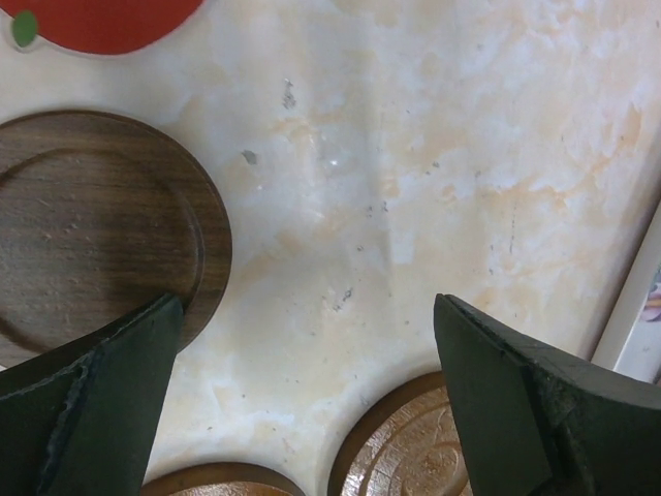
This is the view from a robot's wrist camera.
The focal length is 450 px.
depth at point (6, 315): 13.4 centimeters
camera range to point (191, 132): 14.6 centimeters
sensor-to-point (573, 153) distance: 21.3 centimeters
